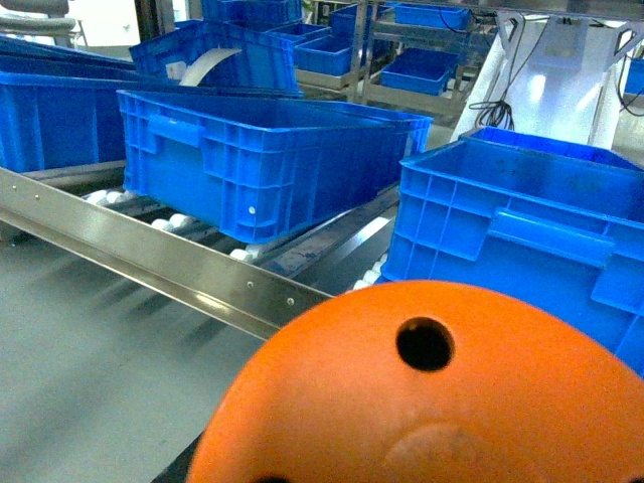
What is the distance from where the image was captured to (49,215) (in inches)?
25.08

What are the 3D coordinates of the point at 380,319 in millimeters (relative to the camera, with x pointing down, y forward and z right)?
(14, 81, 11)

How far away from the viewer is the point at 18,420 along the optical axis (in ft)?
2.255

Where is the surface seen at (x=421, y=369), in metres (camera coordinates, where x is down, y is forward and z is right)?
(0.022, 0.074, 0.018)

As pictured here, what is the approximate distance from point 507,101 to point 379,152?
779mm

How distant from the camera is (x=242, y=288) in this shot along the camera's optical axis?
50.0 cm

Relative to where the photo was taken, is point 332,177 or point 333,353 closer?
point 333,353

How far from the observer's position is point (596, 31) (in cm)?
119.5

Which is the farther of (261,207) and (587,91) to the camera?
(587,91)

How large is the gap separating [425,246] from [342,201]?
0.332 metres

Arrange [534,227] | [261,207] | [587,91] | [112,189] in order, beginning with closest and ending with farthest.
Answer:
[534,227]
[261,207]
[112,189]
[587,91]

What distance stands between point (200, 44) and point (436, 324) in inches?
45.75

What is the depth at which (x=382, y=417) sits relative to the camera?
0.219ft

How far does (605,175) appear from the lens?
69.4 cm

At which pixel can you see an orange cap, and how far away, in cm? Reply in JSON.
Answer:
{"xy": [424, 392], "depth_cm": 6.9}

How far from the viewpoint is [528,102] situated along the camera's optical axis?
1321mm

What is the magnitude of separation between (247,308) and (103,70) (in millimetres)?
925

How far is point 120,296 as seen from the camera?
98.9 cm
